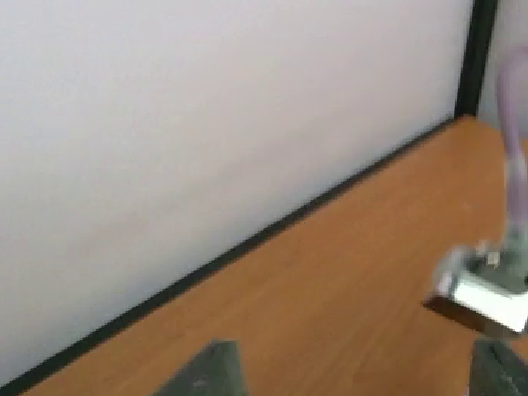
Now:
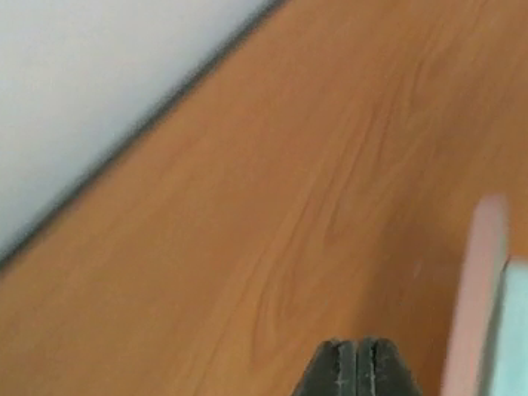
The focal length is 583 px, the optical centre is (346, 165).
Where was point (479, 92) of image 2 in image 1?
hidden
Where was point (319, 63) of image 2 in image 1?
[381, 236]
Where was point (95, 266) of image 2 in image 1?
[180, 350]
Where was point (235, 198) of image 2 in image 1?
[294, 326]
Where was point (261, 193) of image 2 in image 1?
[314, 328]
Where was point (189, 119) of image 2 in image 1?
[273, 255]
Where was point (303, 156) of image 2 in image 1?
[352, 308]
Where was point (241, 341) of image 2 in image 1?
out of view
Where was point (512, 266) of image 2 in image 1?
out of view
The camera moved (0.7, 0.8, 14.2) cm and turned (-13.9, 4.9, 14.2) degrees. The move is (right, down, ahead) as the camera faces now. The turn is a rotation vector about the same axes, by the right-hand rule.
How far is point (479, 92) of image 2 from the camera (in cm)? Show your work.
In image 1: hidden, so can't triangulate
Estimated depth: about 48.5 cm
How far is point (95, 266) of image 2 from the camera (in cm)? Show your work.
In image 1: (180, 350)
Lens distortion: small
With the camera's turn undone = (180, 350) rotated by (13.9, -4.9, -14.2) degrees = (168, 246)
Disparity in x = 168 - 95 = 73 px
Pixels from centre = 168 - 346 = -178 px
Depth = (focal length * move right - pixels from centre * move ahead) / disparity = (583 * 0.7 - (-178) * 14.2) / 73 = (408.1 - (-2527.6)) / 73 = 2935.7 / 73 = 40.2 cm
